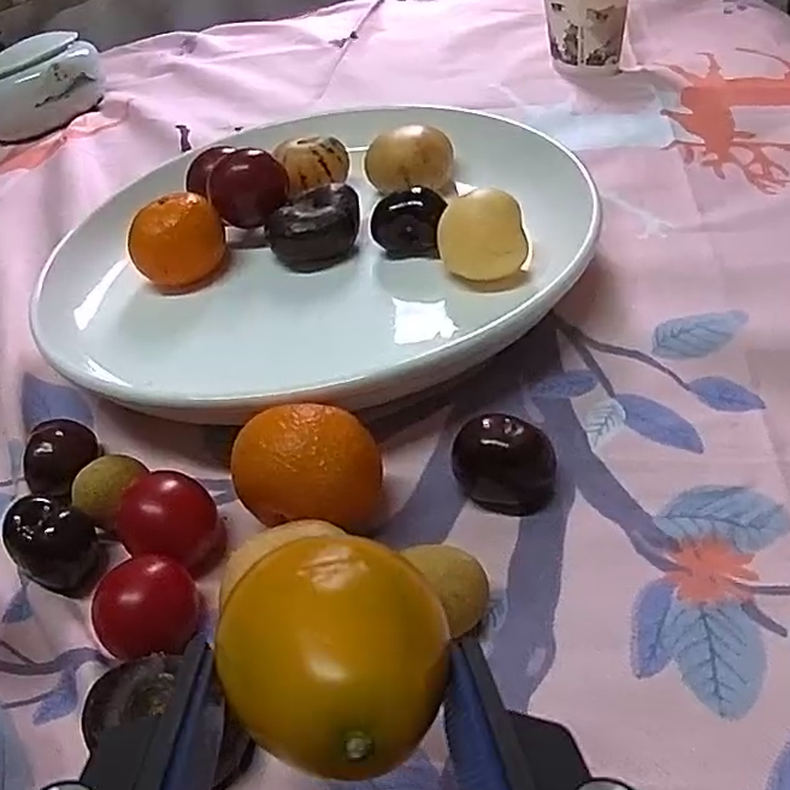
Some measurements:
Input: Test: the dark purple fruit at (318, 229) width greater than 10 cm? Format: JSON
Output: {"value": false}
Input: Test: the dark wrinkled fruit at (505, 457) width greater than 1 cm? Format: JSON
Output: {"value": true}
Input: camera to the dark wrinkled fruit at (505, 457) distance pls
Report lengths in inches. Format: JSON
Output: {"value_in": 8.4}
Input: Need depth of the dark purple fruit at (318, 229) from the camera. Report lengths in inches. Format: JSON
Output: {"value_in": 12.5}
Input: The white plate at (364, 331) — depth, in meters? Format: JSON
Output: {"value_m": 0.291}
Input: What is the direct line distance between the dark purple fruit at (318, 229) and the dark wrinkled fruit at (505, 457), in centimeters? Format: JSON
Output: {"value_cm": 15.9}
